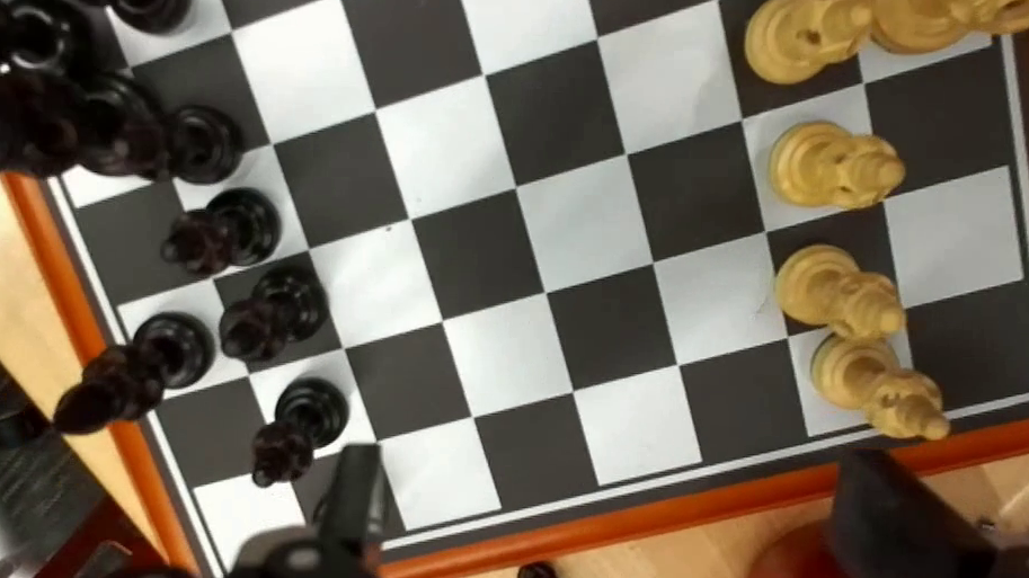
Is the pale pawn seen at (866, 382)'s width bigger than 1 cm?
Yep

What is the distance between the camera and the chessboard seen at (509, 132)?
28.7 cm

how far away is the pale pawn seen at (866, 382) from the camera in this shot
28.0 cm

